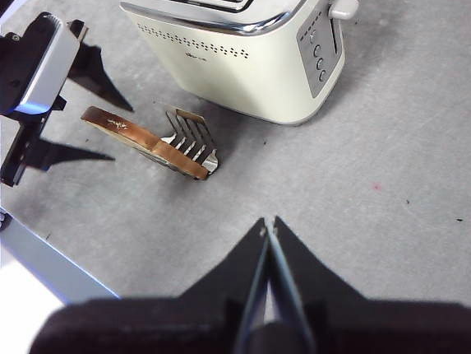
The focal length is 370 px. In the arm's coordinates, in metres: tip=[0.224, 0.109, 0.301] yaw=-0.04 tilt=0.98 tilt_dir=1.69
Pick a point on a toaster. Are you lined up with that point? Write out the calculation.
Toaster: pixel (243, 30)
Spot straight below the gripper: (332, 353)
Gap right in the image ≈ -0.050 m
Gap up in the image ≈ 0.253 m
Image right, in the arm's axes = (cos(yaw), sin(yaw)) = (cos(-0.04), sin(-0.04)) = (0.999, -0.040)
Image up, in the arm's axes = (-sin(yaw), cos(yaw)) = (0.040, 0.999)
Move = gap right × image right + gap up × image up = -0.050 × (0.999, -0.040) + 0.253 × (0.040, 0.999) = (-0.040, 0.255) m
Goal = tip + move = (0.224, 0.109) + (-0.040, 0.255) = (0.184, 0.364) m
Length of the move = √((-0.040)² + 0.255²) = 0.258 m
Lined up (within 0.02 m)? 0.258 ≥ 0.02, so no
